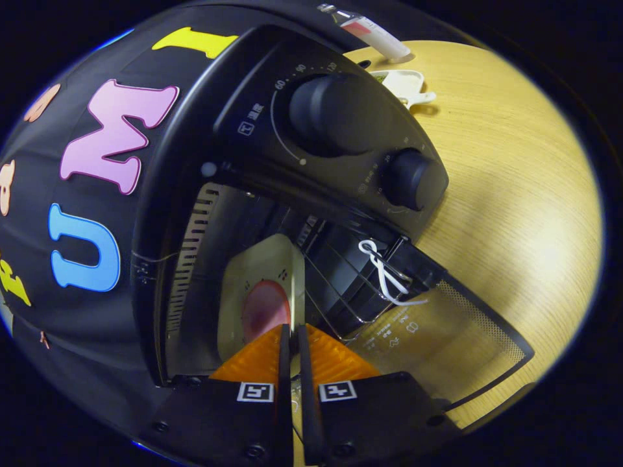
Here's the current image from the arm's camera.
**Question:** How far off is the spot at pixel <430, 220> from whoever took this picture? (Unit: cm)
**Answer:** It's roughly 18.4 cm from the lens.

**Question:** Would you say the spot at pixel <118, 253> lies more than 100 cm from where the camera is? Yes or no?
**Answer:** No.

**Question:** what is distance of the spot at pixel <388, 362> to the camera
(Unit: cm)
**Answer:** I'd estimate 17.3 cm.

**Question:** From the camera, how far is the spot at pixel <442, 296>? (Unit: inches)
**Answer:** Approximately 6.1 in.

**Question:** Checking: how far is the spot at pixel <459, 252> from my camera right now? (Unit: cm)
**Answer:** Its depth is about 15.6 cm.

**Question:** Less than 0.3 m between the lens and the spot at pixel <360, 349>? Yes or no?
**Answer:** Yes.

